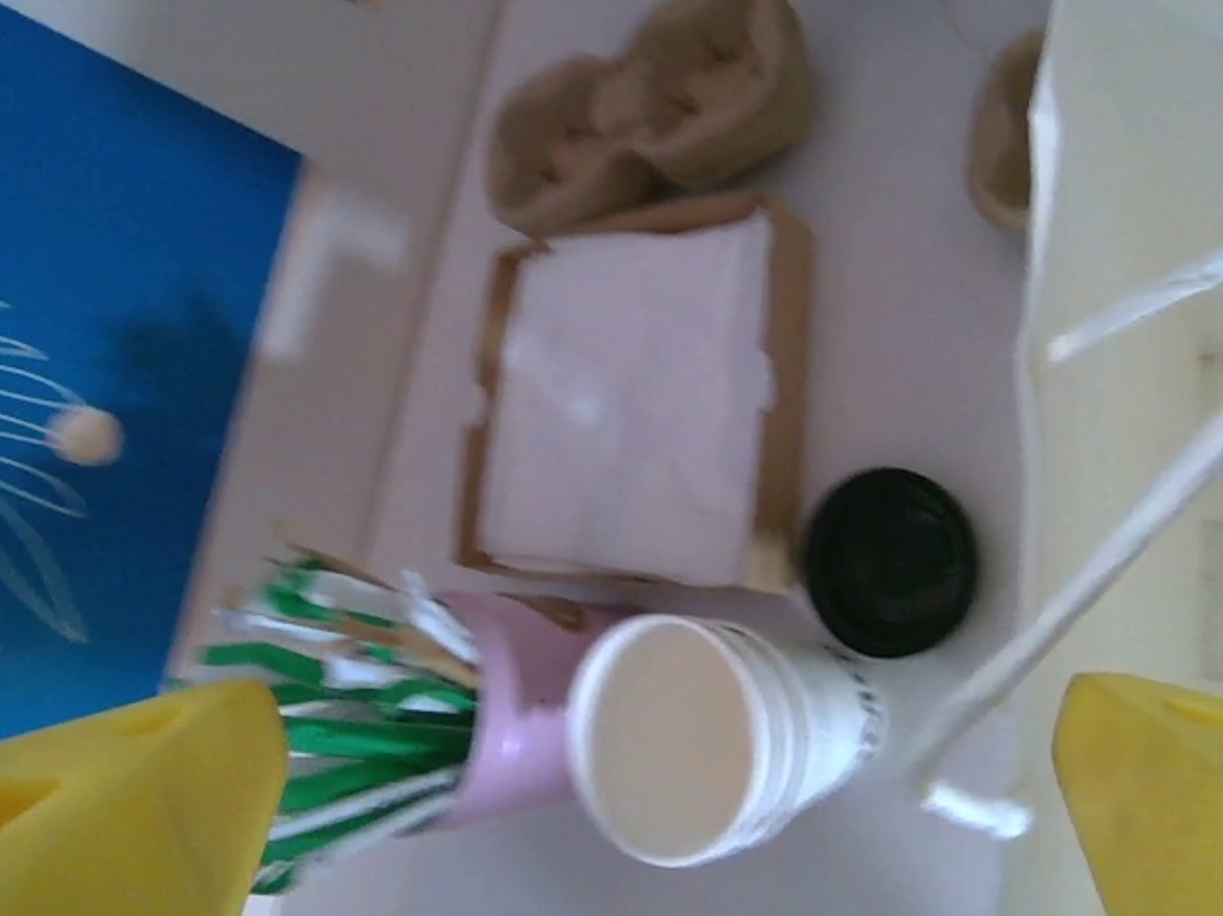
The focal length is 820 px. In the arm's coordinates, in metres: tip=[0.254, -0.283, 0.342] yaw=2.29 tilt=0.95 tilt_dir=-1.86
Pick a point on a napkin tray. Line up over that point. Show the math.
Napkin tray: at (633, 405)
Spot straight below the gripper: (1131, 684)
Error right in the image ≈ -0.234 m
Error up in the image ≈ 0.161 m
Image right, in the arm's axes = (cos(yaw), sin(yaw)) = (cos(2.29), sin(2.29)) = (-0.659, 0.752)
Image up, in the arm's axes = (-sin(yaw), cos(yaw)) = (-0.752, -0.659)
Move = error right × image right + error up × image up = -0.234 × (-0.659, 0.752) + 0.161 × (-0.752, -0.659) = (0.033, -0.282) m
Target = tip + move = (0.254, -0.283) + (0.033, -0.282) = (0.287, -0.565) m
Length of the move = √(0.033² + (-0.282)²) = 0.284 m
Lined up before the move (within 0.02 m)? 0.284 ≥ 0.02, so no
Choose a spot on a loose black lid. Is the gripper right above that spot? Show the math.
Loose black lid: at (892, 562)
Spot straight below the gripper: (1131, 684)
Error right in the image ≈ -0.094 m
Error up in the image ≈ 0.058 m
Image right, in the arm's axes = (cos(yaw), sin(yaw)) = (cos(2.29), sin(2.29)) = (-0.659, 0.752)
Image up, in the arm's axes = (-sin(yaw), cos(yaw)) = (-0.752, -0.659)
Move = error right × image right + error up × image up = -0.094 × (-0.659, 0.752) + 0.058 × (-0.752, -0.659) = (0.018, -0.109) m
Target = tip + move = (0.254, -0.283) + (0.018, -0.109) = (0.272, -0.392) m
Length of the move = √(0.018² + (-0.109)²) = 0.110 m
Lined up (within 0.02 m)? 0.110 ≥ 0.02, so no
